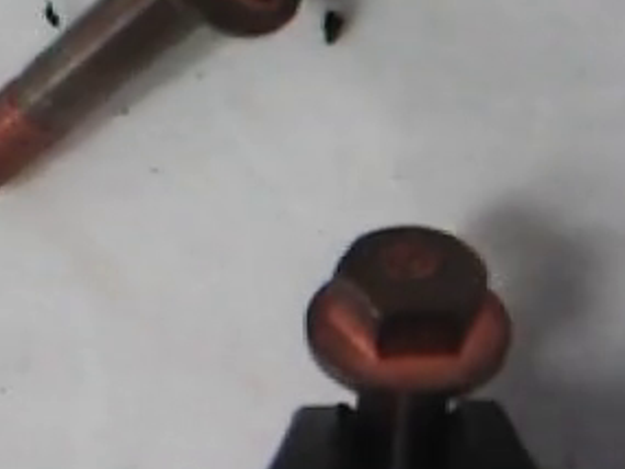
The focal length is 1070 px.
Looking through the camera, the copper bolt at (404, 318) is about 9.4cm away.
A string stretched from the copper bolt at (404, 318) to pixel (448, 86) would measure 3.4cm.
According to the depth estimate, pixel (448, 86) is 11.7cm from the camera.
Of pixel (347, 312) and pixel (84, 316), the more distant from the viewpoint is pixel (84, 316).
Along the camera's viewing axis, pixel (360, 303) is 9.6cm out.
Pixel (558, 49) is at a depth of 10.9cm.
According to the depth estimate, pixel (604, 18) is 10.5cm from the camera.
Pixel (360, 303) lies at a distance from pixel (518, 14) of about 3.7cm.
